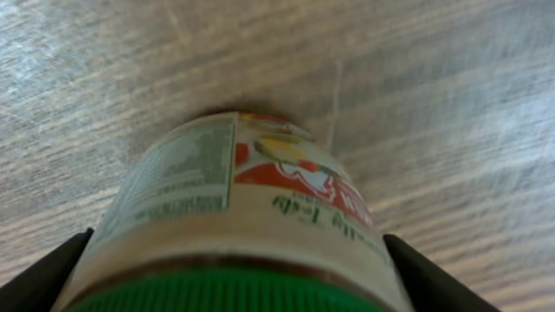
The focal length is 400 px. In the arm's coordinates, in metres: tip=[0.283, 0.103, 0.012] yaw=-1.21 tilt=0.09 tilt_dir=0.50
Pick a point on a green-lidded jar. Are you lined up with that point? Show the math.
Green-lidded jar: pixel (219, 183)
Going straight down, the gripper lands at: (238, 197)
Offset right in the image ≈ -0.003 m
Offset up in the image ≈ 0.025 m
Image right, in the arm's axes = (cos(yaw), sin(yaw)) = (cos(-1.21), sin(-1.21)) = (0.353, -0.936)
Image up, in the arm's axes = (-sin(yaw), cos(yaw)) = (0.936, 0.353)
Move = offset right · image right + offset up · image up = -0.003 · (0.353, -0.936) + 0.025 · (0.936, 0.353) = (0.022, 0.012) m
New position = tip + move = (0.283, 0.103) + (0.022, 0.012) = (0.305, 0.115) m
Length of the move = √(0.022² + 0.012²) = 0.025 m
Lined up (within 0.02 m)? 0.025 ≥ 0.02, so no
